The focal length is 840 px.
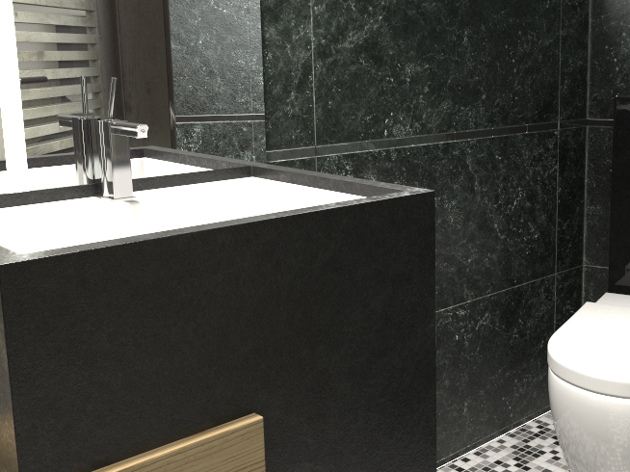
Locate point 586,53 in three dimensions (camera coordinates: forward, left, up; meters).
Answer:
(2.88, -0.96, 0.65)

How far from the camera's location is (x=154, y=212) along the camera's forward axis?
5.87ft

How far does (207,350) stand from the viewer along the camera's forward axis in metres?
1.38

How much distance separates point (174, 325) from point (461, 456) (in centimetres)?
171

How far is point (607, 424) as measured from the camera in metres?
1.99

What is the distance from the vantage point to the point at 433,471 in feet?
5.77

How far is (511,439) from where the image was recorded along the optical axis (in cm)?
286

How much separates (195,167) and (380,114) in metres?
0.61

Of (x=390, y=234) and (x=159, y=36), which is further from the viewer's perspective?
(x=159, y=36)

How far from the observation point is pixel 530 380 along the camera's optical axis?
2.95m

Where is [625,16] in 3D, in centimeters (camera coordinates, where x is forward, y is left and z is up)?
(279, -108, 77)

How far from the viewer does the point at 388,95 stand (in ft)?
7.70

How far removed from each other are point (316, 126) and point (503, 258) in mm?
904

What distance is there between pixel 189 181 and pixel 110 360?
746mm

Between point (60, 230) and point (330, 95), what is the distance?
2.71ft

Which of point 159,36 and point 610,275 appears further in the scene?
point 610,275

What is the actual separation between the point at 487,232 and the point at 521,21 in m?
0.70

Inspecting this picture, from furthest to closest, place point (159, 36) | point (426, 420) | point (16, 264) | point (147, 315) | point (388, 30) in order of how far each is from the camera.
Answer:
1. point (388, 30)
2. point (159, 36)
3. point (426, 420)
4. point (147, 315)
5. point (16, 264)

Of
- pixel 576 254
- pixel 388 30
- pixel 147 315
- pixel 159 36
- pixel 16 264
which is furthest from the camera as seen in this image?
pixel 576 254

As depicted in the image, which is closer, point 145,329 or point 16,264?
point 16,264

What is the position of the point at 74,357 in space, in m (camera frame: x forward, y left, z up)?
(1.25, 0.33, -0.17)

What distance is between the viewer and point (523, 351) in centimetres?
291

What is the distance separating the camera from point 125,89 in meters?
1.84
